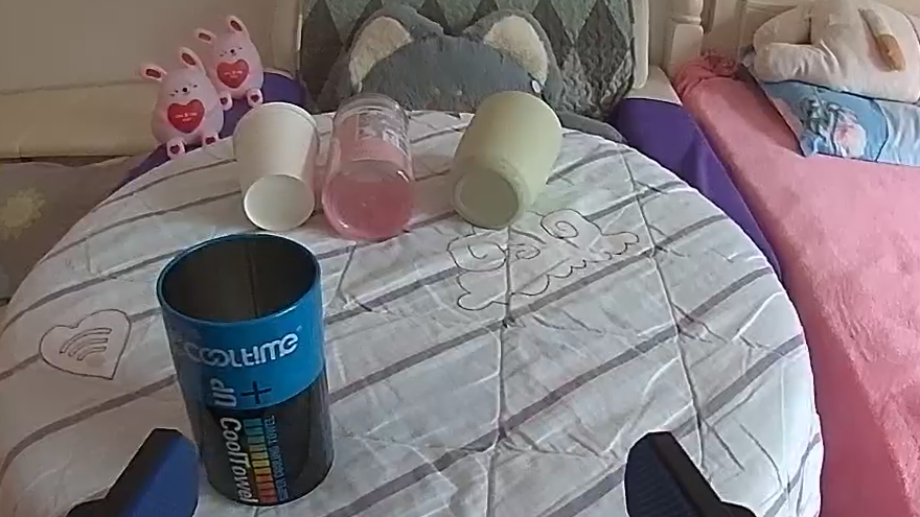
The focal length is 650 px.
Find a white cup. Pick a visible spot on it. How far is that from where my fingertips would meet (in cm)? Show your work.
Where the fingertips would meet: at (412, 450), depth ≈ 12.9 cm
White cup: at (277, 133), depth ≈ 49.4 cm
Ahead = object depth - fingertip depth = 49.4 - 12.9 = 36.5 cm
Right of the fingertips ≈ -10.3 cm
Down from the fingertips ≈ -14.6 cm
Straight-line distance = √(ahead² + right² + down²) = √(36.5² + (-10.3)² + (-14.6)²) = 40.6 cm
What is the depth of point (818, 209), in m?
0.818
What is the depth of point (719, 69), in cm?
127.6
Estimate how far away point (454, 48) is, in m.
1.109
